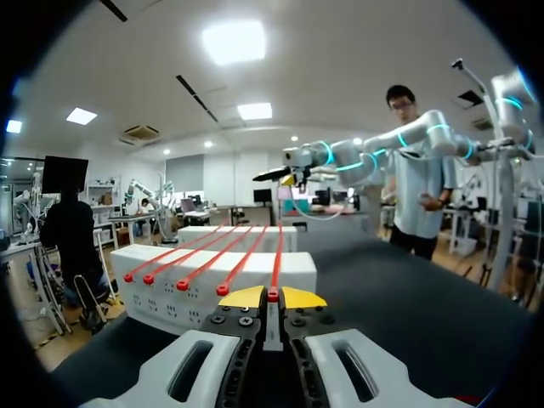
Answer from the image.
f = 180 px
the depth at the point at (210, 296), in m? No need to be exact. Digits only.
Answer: 0.16
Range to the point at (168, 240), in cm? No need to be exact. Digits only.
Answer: 246
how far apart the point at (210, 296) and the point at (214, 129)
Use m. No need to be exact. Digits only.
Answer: 4.31
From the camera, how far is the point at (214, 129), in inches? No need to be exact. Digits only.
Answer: 147
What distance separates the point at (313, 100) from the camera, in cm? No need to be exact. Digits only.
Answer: 270
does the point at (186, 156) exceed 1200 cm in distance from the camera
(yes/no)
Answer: no
